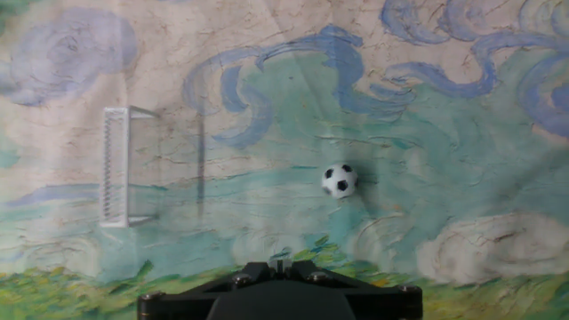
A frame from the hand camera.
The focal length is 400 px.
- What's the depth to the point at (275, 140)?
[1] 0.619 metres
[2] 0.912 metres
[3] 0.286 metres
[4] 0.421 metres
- 4
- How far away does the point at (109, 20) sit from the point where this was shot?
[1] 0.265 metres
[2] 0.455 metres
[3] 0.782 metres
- 2
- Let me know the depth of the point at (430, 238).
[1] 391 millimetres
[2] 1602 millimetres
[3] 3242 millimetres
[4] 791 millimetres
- 1
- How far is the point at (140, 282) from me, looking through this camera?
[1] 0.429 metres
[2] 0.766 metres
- 1
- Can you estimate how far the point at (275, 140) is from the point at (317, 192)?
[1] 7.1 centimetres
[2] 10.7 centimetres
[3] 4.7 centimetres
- 1
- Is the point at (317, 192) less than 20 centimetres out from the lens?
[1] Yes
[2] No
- 2
